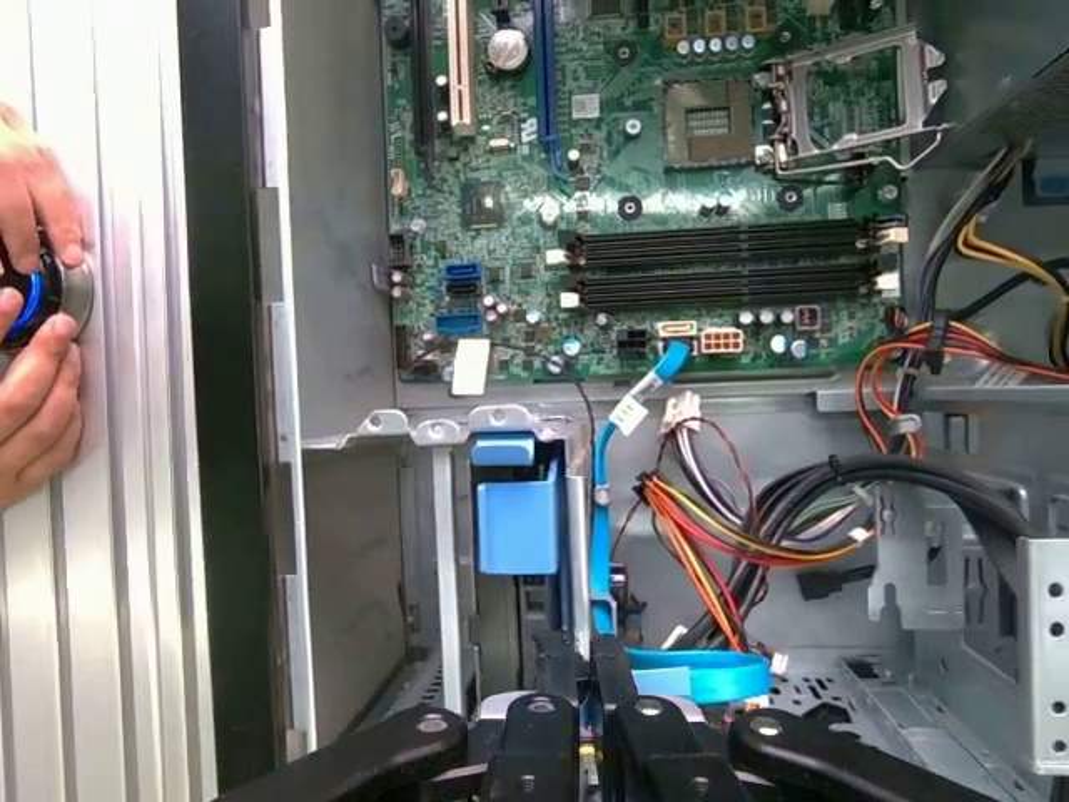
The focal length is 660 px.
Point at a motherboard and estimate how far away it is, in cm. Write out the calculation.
Pixel: (598, 208)
Edges: (388, 191), (902, 191)
Size in pixels = 902 - 388 = 514 px
Real size ≈ 24.3 cm
Depth = focal length * real size / size in pixels = 660 * 24.3 / 514 = 31.2 cm
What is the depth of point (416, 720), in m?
0.106
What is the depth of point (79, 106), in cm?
37.0
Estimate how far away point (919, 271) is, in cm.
30.3
